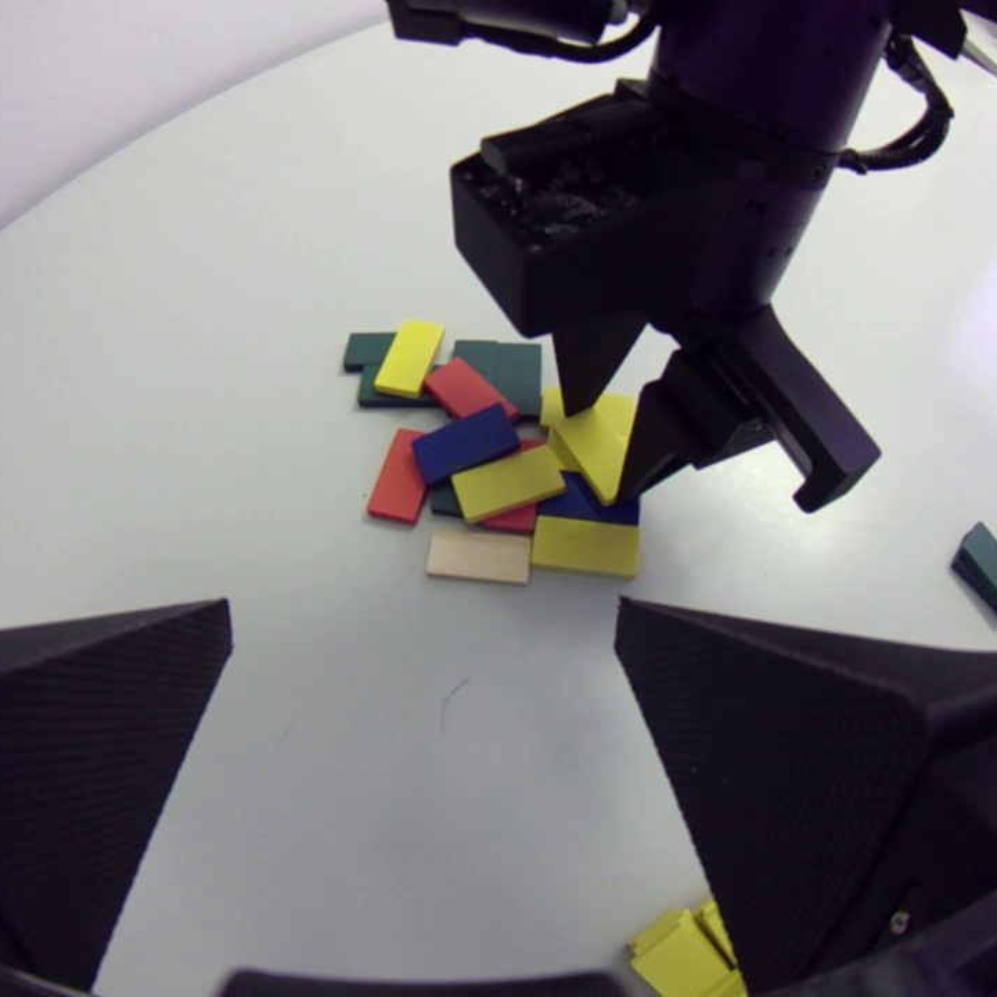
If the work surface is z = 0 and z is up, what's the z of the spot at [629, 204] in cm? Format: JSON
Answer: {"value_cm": 14.8}
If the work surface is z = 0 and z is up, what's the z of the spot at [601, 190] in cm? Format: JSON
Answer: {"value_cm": 14.8}
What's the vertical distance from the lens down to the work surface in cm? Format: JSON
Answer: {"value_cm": 23.3}
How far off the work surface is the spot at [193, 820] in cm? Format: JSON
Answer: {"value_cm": 0.0}
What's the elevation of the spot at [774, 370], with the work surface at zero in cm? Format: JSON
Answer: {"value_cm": 10.5}
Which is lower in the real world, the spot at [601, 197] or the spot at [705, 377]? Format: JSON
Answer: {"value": "spot at [705, 377]"}
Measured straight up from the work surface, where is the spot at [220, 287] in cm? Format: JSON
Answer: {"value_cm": 0.0}
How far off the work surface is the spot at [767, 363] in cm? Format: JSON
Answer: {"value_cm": 10.5}
